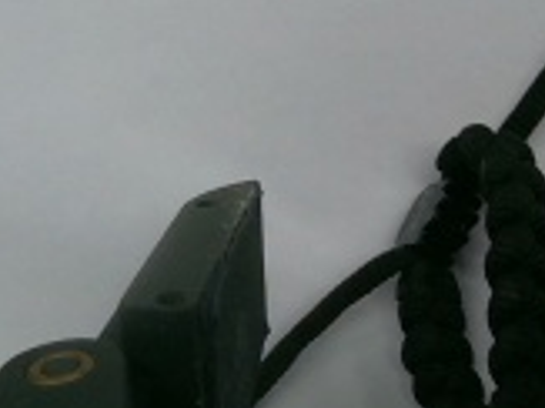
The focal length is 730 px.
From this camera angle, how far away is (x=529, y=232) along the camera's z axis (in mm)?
93

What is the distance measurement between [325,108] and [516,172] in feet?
0.170

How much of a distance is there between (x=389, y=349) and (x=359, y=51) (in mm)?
58

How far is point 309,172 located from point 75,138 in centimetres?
4.7

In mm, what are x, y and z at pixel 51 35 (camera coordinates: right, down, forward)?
(-43, -34, 153)

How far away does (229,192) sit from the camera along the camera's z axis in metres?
0.101

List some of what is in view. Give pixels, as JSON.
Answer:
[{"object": "braided black cord", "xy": [486, 302]}]

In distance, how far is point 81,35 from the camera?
0.153 m

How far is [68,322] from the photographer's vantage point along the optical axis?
0.145 meters

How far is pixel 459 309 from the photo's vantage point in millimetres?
126

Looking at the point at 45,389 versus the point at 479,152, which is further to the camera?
the point at 479,152

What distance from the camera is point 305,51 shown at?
145mm

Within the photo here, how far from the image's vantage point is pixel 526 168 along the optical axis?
0.100 metres

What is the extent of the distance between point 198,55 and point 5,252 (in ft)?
0.176

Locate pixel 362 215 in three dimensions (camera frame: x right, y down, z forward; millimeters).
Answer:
(18, 2, 139)

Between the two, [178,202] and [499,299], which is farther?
[178,202]

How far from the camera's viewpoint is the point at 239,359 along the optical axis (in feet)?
0.280

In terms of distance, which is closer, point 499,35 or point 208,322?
point 208,322
